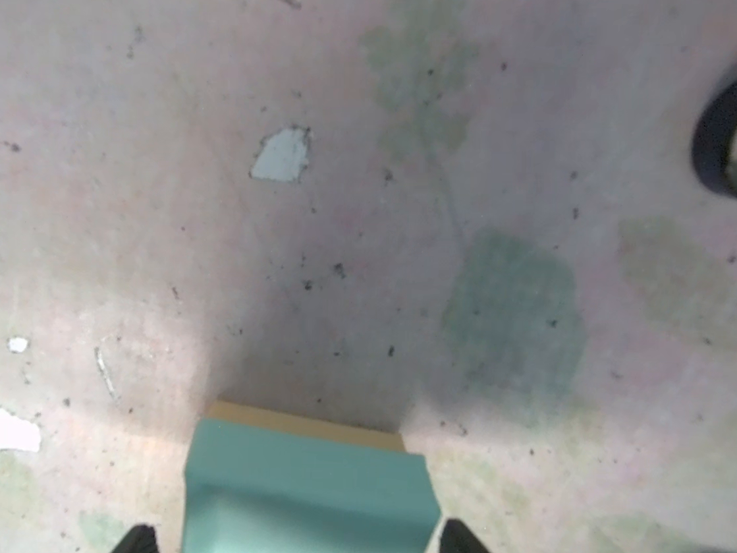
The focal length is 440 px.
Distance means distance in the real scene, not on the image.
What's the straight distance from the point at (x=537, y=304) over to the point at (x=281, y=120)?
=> 6.9 cm
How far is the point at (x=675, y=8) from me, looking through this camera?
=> 9.5 cm
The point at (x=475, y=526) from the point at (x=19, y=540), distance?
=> 13.0 cm
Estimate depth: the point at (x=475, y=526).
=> 13.1 cm
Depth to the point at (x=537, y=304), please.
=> 11.1 cm
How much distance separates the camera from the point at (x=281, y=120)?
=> 8.7 cm
